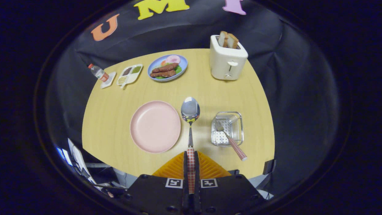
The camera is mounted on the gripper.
Query: Which sits closer to the camera, the empty pink plate at pixel (155, 126) or the spot at pixel (206, 167), in this frame? Answer in a sentence.
Result: Of the empty pink plate at pixel (155, 126) and the spot at pixel (206, 167), the shallower in depth is the spot at pixel (206, 167).
Query: Which is at less depth: the spot at pixel (224, 58) or the spot at pixel (223, 91)? Answer in a sentence.
Result: When the spot at pixel (224, 58) and the spot at pixel (223, 91) are compared by distance to the camera, the closer is the spot at pixel (224, 58).
Query: From the camera, how far is the spot at pixel (146, 59)? No need to be exact. Answer in a sentence.
Result: Relative to the camera, the spot at pixel (146, 59) sits at a depth of 52 centimetres.
Query: What's the difference between how far the spot at pixel (174, 149) is and how far the spot at pixel (183, 156) is from the camera? No need to be exact. Answer in a sentence.
Result: The additional distance from the camera to the spot at pixel (174, 149), beyond the spot at pixel (183, 156), is 17 centimetres.
Query: Distance of the spot at pixel (229, 50) from the lens? No need to be exact. Answer in a sentence.
Result: The distance between the lens and the spot at pixel (229, 50) is 26 centimetres.
